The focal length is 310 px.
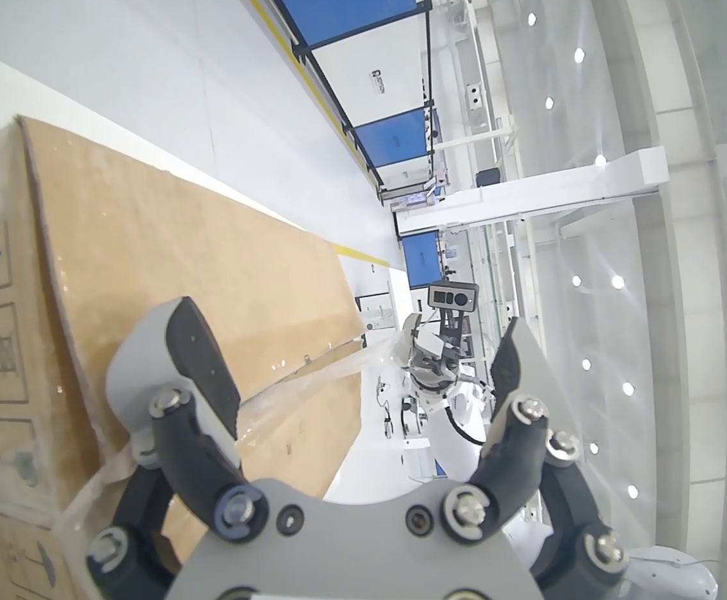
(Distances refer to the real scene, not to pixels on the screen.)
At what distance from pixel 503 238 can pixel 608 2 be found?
3.97 metres

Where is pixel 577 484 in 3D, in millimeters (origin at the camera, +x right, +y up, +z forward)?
(52, -45, 72)

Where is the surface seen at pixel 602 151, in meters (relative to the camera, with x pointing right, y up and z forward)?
(3.561, 2.224, 4.476)

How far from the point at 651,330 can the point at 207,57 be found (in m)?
6.06

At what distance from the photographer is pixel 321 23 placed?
2.24m

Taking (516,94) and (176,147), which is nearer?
(176,147)

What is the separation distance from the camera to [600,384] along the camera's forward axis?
5.47m

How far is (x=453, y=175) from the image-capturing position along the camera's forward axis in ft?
19.26

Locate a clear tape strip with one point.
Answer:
(323, 372)

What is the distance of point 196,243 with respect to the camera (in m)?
0.15

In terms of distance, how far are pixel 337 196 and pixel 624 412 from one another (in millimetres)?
5752

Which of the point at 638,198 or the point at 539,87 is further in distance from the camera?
the point at 539,87

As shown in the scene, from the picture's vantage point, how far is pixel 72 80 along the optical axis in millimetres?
785

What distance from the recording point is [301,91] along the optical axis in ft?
8.19

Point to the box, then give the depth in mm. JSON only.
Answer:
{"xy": [181, 240], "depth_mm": 143}

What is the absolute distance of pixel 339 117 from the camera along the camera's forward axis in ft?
11.31

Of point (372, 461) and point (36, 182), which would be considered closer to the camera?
point (36, 182)

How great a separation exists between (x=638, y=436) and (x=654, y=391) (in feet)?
2.86

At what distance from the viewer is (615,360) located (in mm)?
5037
